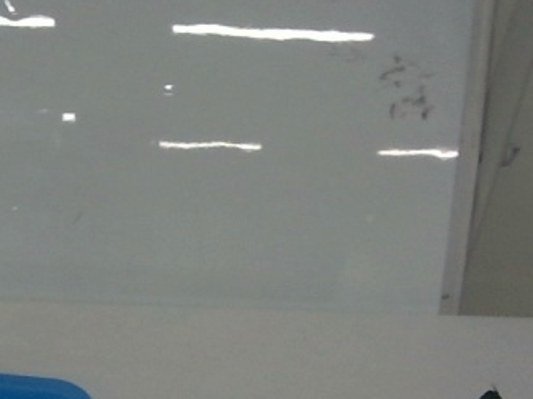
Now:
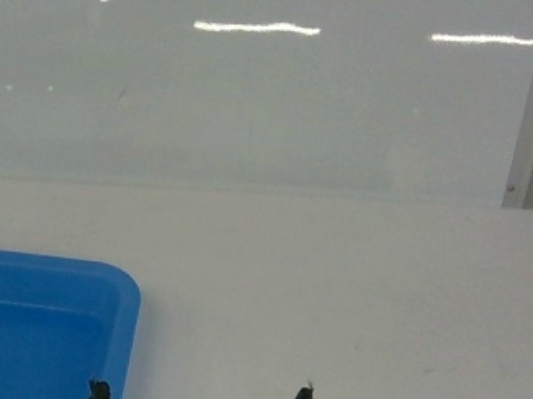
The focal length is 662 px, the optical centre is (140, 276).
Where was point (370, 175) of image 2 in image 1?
[314, 287]
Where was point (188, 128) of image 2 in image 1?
[142, 246]
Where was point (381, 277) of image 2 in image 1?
[329, 384]
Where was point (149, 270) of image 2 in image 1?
[106, 385]
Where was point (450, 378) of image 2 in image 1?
out of view
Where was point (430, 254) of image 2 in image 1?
[374, 360]
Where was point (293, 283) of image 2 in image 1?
[245, 393]
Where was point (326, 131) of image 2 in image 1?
[270, 247]
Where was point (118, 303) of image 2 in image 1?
out of view
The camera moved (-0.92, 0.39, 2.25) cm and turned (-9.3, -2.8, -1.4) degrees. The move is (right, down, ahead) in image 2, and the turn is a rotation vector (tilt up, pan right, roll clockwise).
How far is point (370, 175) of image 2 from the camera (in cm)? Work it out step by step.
In image 1: (314, 287)
Lens distortion: small
Corrected for the turn = (314, 287) rotated by (9.3, 2.8, 1.4) degrees = (352, 183)
Disparity in x = 352 - 370 = -18 px
Pixels from centre = 352 - 140 = 212 px
Depth = (focal length · move right - pixels from centre · move ahead) / disparity = (662 · (-0.92) - 212 · 2.25) / (-18) = (-609.04 - 477) / (-18) = -1086.04 / (-18) = 60.3 cm
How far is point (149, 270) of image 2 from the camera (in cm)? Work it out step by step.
In image 1: (106, 385)
Lens distortion: small
Corrected for the turn = (106, 385) rotated by (9.3, 2.8, 1.4) degrees = (137, 276)
Disparity in x = 137 - 149 = -12 px
Pixels from centre = 137 - 140 = -3 px
Depth = (focal length · move right - pixels from centre · move ahead) / disparity = (662 · (-0.92) - (-3) · 2.25) / (-12) = (-609.04 - (-6.75)) / (-12) = -602.29 / (-12) = 50.2 cm
